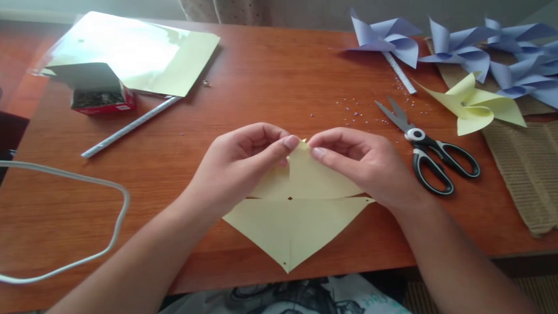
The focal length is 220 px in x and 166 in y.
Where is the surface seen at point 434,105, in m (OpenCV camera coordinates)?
(0.258, -0.112, 0.322)

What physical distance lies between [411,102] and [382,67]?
0.10m

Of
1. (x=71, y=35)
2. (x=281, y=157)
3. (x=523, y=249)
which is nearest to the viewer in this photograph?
(x=281, y=157)

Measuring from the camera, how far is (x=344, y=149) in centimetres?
24.7

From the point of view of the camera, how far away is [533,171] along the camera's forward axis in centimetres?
30.1

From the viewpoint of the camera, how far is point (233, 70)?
31.9 cm

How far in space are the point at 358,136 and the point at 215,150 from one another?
13.4 cm

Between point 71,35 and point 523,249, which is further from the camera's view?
point 71,35

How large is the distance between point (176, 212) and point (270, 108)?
0.665ft

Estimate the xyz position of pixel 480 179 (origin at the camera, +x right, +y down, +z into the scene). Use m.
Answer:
(0.297, 0.043, 0.296)

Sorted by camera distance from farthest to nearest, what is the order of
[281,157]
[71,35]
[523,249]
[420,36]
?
[420,36]
[71,35]
[523,249]
[281,157]

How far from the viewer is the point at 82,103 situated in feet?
0.92

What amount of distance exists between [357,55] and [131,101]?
356mm

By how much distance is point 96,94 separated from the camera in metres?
0.28

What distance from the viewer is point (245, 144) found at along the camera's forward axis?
0.21 m

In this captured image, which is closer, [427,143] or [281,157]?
[281,157]

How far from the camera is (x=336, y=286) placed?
317mm

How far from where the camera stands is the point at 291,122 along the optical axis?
30.4cm

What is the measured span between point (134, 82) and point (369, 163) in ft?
1.07

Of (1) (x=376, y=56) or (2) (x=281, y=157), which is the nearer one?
(2) (x=281, y=157)

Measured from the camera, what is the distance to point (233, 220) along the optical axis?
0.26 meters

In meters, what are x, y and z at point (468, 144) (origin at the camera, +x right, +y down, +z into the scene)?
(0.297, -0.025, 0.309)

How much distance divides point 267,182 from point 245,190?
0.212 feet
